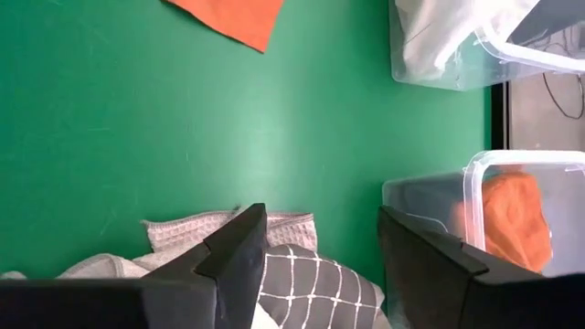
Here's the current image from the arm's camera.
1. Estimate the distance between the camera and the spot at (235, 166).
about 32.2 cm
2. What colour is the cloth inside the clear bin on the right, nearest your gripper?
Orange
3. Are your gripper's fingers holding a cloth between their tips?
No, nothing is between them.
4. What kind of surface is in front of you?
It is a smooth, flat green surface, like a tabletop.
